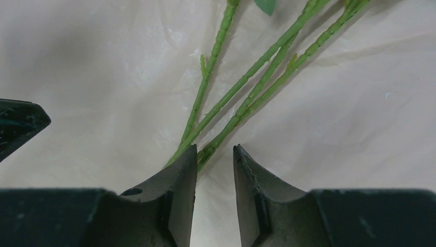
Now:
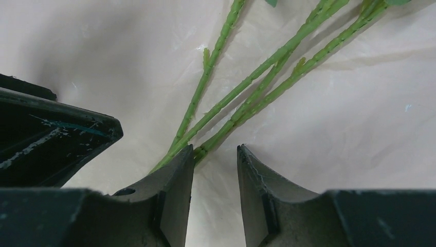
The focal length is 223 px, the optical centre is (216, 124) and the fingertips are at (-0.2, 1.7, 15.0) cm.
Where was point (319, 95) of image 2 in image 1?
[309, 89]
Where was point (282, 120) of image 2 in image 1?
[278, 116]
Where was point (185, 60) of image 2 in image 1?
[181, 67]
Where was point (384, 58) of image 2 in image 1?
[361, 54]
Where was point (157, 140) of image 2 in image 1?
[160, 145]
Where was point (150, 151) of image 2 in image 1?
[153, 154]
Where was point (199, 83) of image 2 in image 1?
[199, 89]
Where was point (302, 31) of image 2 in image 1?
[290, 29]
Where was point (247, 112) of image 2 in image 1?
[246, 110]
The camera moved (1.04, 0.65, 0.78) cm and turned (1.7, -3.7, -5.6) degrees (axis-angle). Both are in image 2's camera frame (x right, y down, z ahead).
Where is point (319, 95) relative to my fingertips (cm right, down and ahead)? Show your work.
Same point in image 1: (309, 89)
Lens distortion: small
Without the rotation = (309, 89) rotated by (-1.7, 3.7, 5.6) degrees = (329, 105)
Parallax in x = 329 - 319 = 10 px
Pixels from centre = 329 - 216 = 113 px
Depth = (focal length * move right - pixels from centre * move ahead) / parallax = (223 * 1.04 - 113 * 0.78) / 10 = (231.92 - 88.14) / 10 = 143.78 / 10 = 14.4 cm
Right of the camera = (x - centre x) * depth / focal length = (319 - 216) * 14.4 / 223 = 6.7 cm
Down from the camera = (y - centre y) * depth / focal length = (95 - 124) * 14.4 / 223 = -1.9 cm
From the fingertips = (right, down, depth) - fingertips = (6.7, -1.9, 14.4) - (-0.2, 1.7, 15.0) = (6.9, -3.6, -0.6) cm
Would the fingertips close on that exact spot? no
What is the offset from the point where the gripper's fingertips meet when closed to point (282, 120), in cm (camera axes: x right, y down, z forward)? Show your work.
Same point in image 1: (278, 116)
Lens distortion: small
Without the rotation = (278, 116) rotated by (-1.7, 3.7, 5.6) degrees = (294, 129)
Parallax in x = 294 - 282 = 12 px
Pixels from centre = 294 - 216 = 78 px
Depth = (focal length * move right - pixels from centre * move ahead) / parallax = (223 * 1.04 - 78 * 0.78) / 12 = (231.92 - 60.84) / 12 = 171.08 / 12 = 14.3 cm
Right of the camera = (x - centre x) * depth / focal length = (282 - 216) * 14.3 / 223 = 4.2 cm
Down from the camera = (y - centre y) * depth / focal length = (120 - 124) * 14.3 / 223 = -0.3 cm
From the fingertips = (right, down, depth) - fingertips = (4.2, -0.3, 14.3) - (-0.2, 1.7, 15.0) = (4.4, -2.0, -0.7) cm
Would the fingertips close on that exact spot? no
